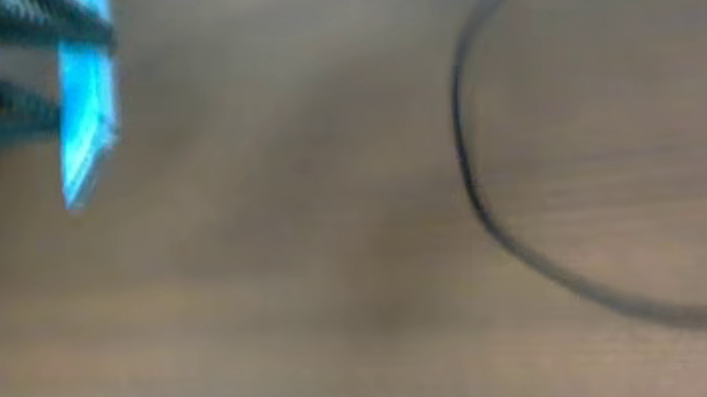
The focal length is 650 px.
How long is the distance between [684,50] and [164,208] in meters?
0.410

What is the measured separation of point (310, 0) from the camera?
0.571m

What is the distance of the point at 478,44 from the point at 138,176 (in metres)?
0.340

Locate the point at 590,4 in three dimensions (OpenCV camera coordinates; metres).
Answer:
(0.146, -0.120, 0.423)

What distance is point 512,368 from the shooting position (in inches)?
14.16

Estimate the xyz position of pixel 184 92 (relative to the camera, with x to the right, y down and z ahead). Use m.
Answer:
(-0.164, -0.103, 0.620)

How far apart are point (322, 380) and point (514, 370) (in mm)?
124

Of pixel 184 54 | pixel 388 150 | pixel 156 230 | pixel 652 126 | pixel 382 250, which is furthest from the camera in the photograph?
pixel 184 54

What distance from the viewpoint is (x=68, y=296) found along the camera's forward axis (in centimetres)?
59.8

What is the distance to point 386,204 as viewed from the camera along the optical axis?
444 millimetres

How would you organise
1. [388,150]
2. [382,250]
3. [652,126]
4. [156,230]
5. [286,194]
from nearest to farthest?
[652,126], [382,250], [388,150], [286,194], [156,230]

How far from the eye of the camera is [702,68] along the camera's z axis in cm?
37.1

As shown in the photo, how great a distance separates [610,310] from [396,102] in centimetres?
20.7

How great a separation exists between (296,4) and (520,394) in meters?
0.384

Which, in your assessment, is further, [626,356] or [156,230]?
[156,230]

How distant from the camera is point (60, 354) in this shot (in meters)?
0.571

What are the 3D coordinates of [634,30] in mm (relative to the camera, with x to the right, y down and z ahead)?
(163, -98, 400)

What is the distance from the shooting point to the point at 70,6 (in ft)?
1.058

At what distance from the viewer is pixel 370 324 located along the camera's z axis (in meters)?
0.416

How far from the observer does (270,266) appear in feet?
1.569

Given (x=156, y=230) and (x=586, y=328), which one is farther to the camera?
(x=156, y=230)

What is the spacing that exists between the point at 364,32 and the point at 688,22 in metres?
0.226
